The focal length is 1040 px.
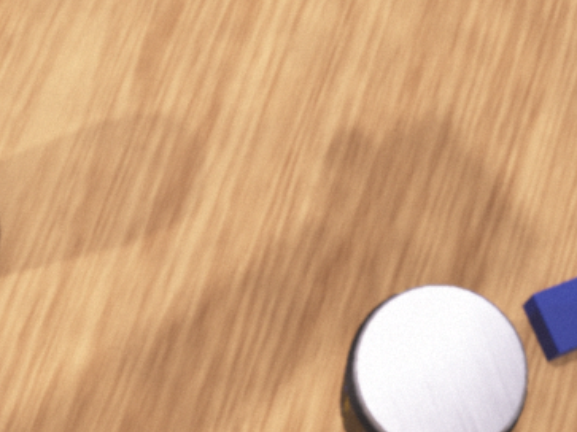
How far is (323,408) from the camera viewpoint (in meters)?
0.638

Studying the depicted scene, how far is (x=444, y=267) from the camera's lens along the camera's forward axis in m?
0.662

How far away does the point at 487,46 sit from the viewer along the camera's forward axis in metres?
0.705

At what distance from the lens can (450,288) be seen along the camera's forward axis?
502 mm

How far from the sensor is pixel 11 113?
2.294 feet

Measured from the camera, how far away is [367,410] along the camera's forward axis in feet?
1.597

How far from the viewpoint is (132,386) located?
2.115 feet

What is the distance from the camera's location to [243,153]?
2.255 ft

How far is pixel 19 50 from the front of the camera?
713mm
